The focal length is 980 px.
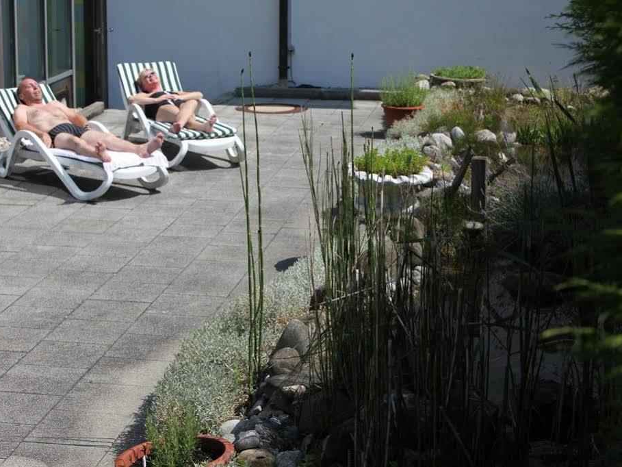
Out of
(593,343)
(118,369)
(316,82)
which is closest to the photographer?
(593,343)

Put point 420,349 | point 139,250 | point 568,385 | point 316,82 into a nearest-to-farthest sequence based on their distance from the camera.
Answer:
point 420,349 → point 568,385 → point 139,250 → point 316,82

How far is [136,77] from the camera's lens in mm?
9982

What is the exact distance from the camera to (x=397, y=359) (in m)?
3.04

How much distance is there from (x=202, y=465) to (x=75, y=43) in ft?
31.6

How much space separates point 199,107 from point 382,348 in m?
7.18

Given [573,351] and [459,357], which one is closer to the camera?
[573,351]

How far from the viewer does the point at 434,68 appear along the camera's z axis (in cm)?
1418

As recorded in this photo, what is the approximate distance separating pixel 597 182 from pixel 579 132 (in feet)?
0.93

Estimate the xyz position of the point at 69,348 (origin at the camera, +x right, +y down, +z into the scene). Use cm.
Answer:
(-118, 56, 476)

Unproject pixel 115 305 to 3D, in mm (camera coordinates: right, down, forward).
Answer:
(-1084, 400, 5401)

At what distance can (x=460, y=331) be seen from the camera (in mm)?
2983

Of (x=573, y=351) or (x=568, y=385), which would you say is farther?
(x=568, y=385)

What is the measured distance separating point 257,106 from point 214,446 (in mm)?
9370

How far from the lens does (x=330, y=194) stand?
3553 millimetres

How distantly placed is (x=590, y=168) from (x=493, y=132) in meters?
7.31

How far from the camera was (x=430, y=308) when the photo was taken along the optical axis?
9.95 ft

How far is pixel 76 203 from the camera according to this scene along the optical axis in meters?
7.65

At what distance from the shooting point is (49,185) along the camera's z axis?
816 centimetres

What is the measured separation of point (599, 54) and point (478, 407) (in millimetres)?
1674

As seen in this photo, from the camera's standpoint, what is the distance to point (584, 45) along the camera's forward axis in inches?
73.8

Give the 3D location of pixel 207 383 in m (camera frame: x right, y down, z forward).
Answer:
(-0.41, 0.60, 3.88)

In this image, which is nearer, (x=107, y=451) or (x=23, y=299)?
(x=107, y=451)
